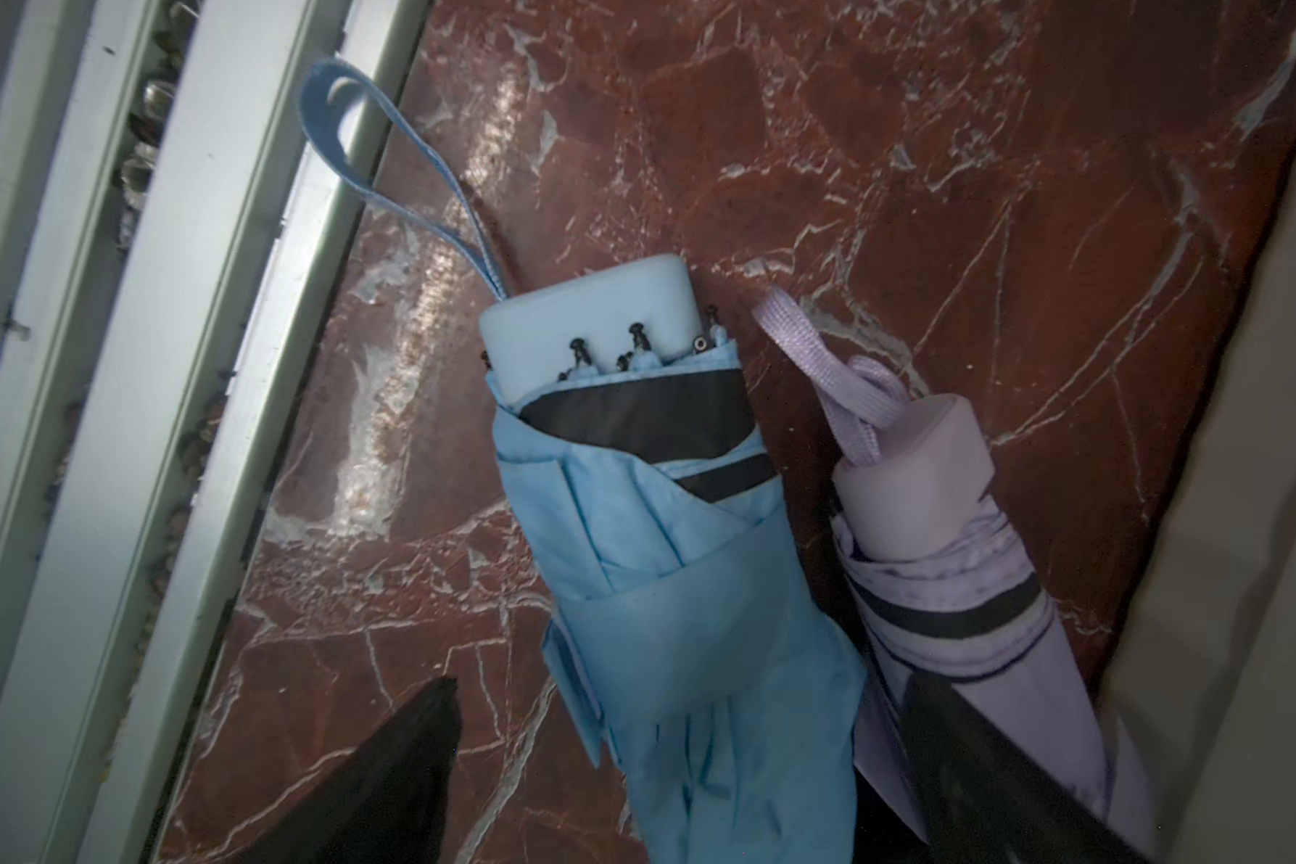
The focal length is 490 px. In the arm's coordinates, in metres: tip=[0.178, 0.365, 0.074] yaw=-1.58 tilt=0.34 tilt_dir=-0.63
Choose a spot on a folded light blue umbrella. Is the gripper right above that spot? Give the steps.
Folded light blue umbrella: pixel (679, 596)
Going straight down, the gripper lands at: (671, 644)
Error right in the picture: about 0.002 m
Error up in the picture: about 0.010 m
Picture right, in the arm's axes = (cos(yaw), sin(yaw)) = (cos(-1.58), sin(-1.58)) = (-0.009, -1.000)
Picture up, in the arm's axes = (-sin(yaw), cos(yaw)) = (1.000, -0.009)
Move = error right * picture right + error up * picture up = 0.002 * (-0.009, -1.000) + 0.010 * (1.000, -0.009) = (0.010, -0.002) m
New position = tip + move = (0.178, 0.365) + (0.010, -0.002) = (0.188, 0.363) m
Distance to move = sqrt(0.010^2 + (-0.002)^2) = 0.010 m
Lined up (within 0.02 m)? 0.010 < 0.02, so yes
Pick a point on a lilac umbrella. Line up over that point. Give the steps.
Lilac umbrella: pixel (948, 582)
Going straight down, the gripper lands at: (671, 644)
Error right in the picture: about 0.069 m
Error up in the picture: about 0.009 m
Picture right, in the arm's axes = (cos(yaw), sin(yaw)) = (cos(-1.58), sin(-1.58)) = (-0.009, -1.000)
Picture up, in the arm's axes = (-sin(yaw), cos(yaw)) = (1.000, -0.009)
Move = error right * picture right + error up * picture up = 0.069 * (-0.009, -1.000) + 0.009 * (1.000, -0.009) = (0.008, -0.069) m
New position = tip + move = (0.178, 0.365) + (0.008, -0.069) = (0.186, 0.296) m
Distance to move = sqrt(0.008^2 + (-0.069)^2) = 0.069 m
Lined up before the move (within 0.02 m)? 0.069 >= 0.02, so no
